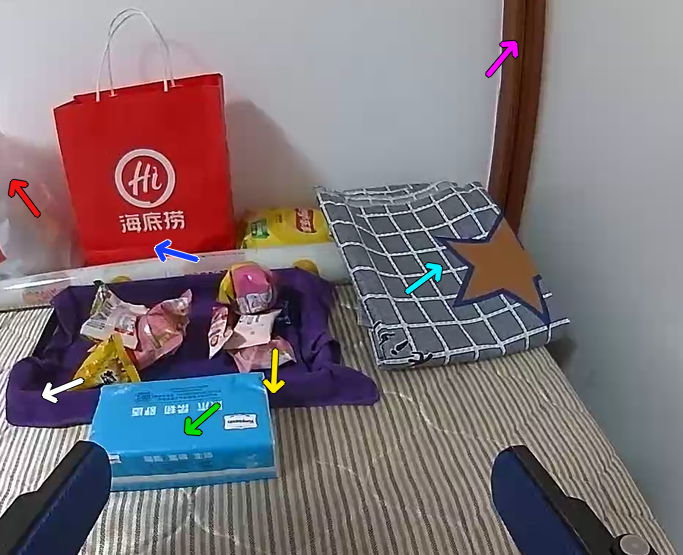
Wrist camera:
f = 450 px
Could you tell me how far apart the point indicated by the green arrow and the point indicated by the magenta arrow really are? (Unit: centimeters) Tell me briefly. Looks like 71.5 centimeters.
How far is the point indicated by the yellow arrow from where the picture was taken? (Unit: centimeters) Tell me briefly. 41.6 centimeters, roughly.
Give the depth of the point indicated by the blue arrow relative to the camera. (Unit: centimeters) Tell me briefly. About 59.9 centimeters.
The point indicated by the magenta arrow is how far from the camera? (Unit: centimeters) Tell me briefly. The point indicated by the magenta arrow sits about 62.8 centimeters away.
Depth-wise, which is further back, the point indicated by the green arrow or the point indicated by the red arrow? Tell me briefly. It's the point indicated by the red arrow.
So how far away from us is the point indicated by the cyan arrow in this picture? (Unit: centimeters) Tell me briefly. Estimated at 59.1 centimeters.
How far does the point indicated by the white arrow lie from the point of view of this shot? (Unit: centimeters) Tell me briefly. That's 36.0 centimeters.
